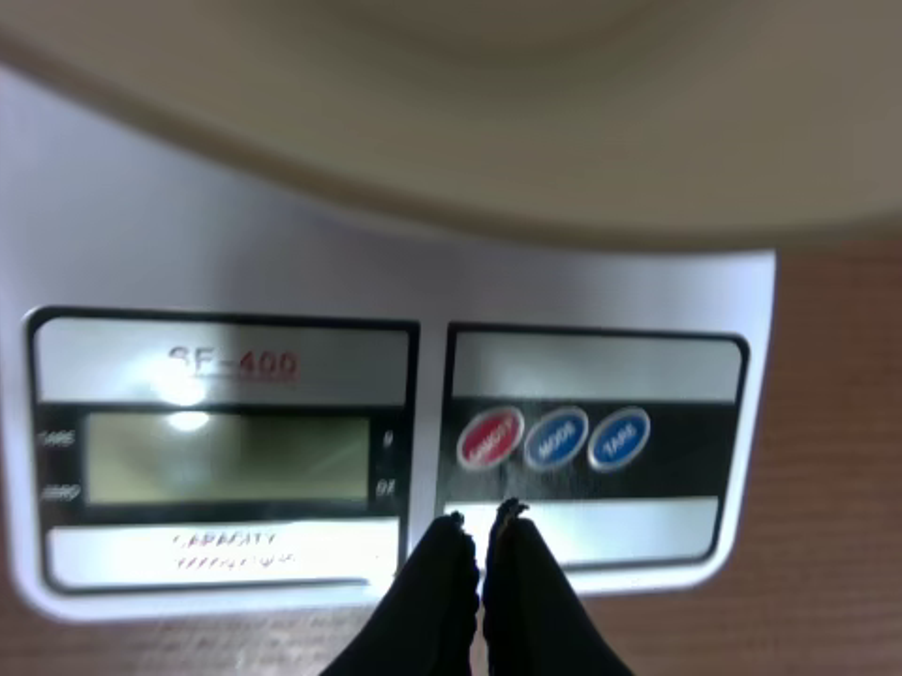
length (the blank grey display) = 2.0 inches
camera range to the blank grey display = 4.6 inches
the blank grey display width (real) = 0.7 inches
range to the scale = 4.5 inches
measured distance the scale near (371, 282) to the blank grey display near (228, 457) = 1.7 inches
